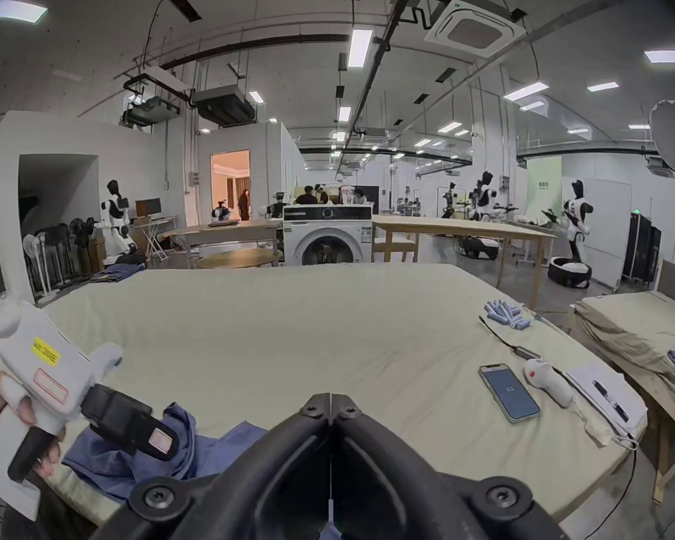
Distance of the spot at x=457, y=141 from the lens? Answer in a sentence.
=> The depth at the spot at x=457, y=141 is 22.2 ft.
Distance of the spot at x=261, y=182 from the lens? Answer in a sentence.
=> The depth at the spot at x=261, y=182 is 19.7 ft.
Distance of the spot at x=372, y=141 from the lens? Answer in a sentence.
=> The depth at the spot at x=372, y=141 is 23.9 ft.
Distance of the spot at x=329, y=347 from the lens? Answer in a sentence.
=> The depth at the spot at x=329, y=347 is 1.7 ft.
